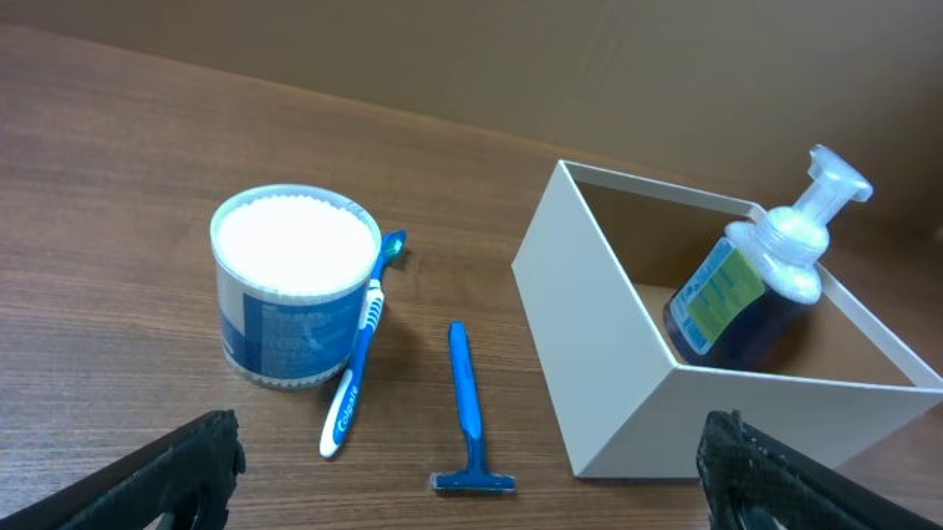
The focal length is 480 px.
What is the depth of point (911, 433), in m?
0.381
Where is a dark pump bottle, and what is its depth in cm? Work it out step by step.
Pixel: (752, 292)
Edge pixels: (727, 226), (813, 302)
Size in the image = √((813 − 727)² + (302 − 226)²) = 115 px
Actual size ≈ 7.3 cm
Distance = focal length × actual size ÷ size in the image = 480 × 7.3 ÷ 115 = 30.5 cm
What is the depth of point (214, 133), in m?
0.425
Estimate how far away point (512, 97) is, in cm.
59.1
